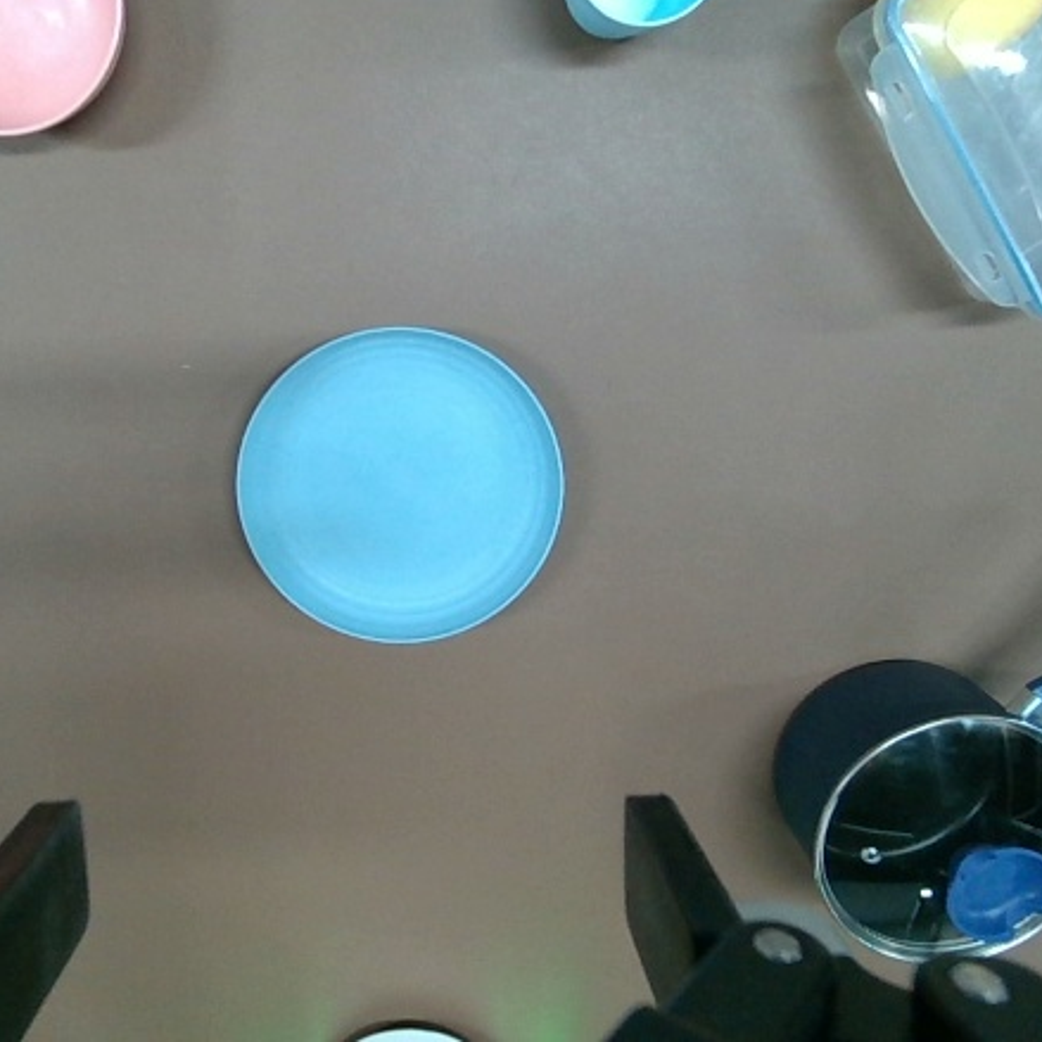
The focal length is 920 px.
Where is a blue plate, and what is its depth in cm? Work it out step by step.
Position in the image: (397, 483)
Endpoints: (236, 486), (566, 486)
Apparent size = 566 - 236 = 330 px
True size ≈ 20.5 cm
Distance = focal length × true size / apparent size = 920 × 20.5 / 330 = 57.2 cm
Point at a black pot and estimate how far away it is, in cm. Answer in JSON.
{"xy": [936, 805], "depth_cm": 60.9}
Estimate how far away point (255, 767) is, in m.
0.633
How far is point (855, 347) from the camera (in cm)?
56.3
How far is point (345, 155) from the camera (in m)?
0.538
